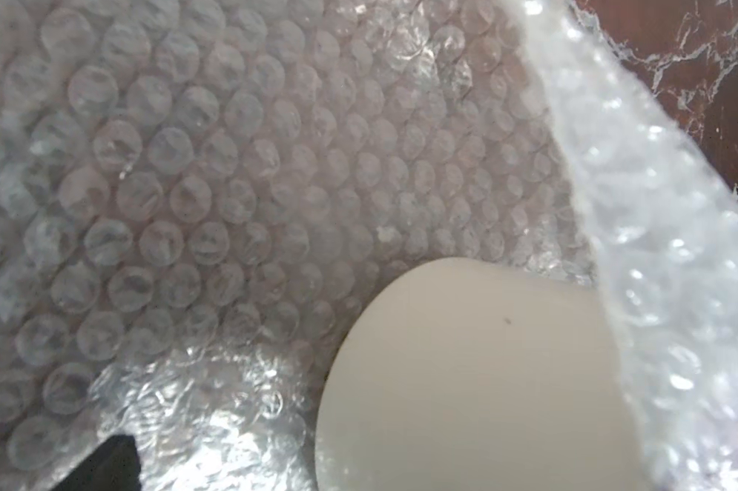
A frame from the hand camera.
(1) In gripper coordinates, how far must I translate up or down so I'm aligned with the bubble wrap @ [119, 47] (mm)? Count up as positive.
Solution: 63
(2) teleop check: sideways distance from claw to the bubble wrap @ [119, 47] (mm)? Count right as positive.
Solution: -50
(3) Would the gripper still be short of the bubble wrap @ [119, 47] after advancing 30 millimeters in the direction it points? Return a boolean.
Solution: True
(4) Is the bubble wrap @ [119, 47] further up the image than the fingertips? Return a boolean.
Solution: True
